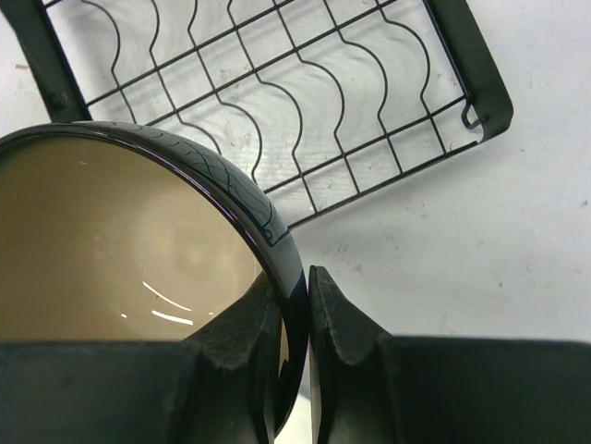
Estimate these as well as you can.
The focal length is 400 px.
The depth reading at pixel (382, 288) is thirty-three centimetres.
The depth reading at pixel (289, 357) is eleven centimetres.
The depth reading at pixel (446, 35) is thirty centimetres.
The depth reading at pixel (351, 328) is nine centimetres.
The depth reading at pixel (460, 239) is thirty-two centimetres.
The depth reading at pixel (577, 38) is thirty-one centimetres.
